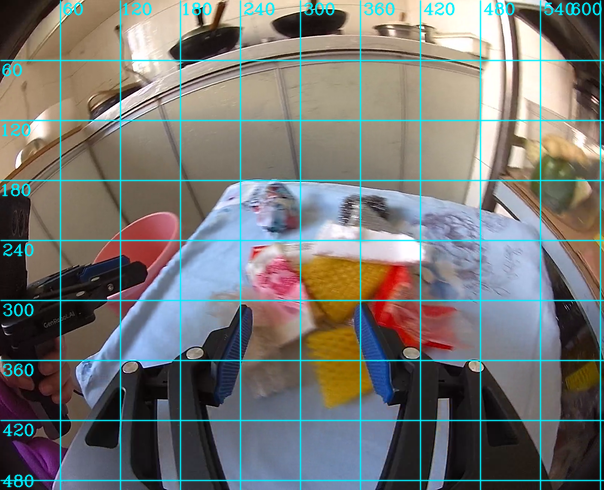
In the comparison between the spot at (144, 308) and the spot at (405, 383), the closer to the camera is the spot at (405, 383).
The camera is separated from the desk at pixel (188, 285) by twenty-seven centimetres.
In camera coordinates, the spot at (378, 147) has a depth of seventy-four centimetres.
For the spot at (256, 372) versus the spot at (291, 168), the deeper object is the spot at (291, 168).
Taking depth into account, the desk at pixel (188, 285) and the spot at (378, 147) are seventy-five centimetres apart.
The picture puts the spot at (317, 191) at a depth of thirty-six centimetres.
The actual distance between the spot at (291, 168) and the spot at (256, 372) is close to seventy-two centimetres.
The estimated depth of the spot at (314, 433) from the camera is fourteen centimetres.
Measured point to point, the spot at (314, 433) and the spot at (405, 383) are twelve centimetres apart.
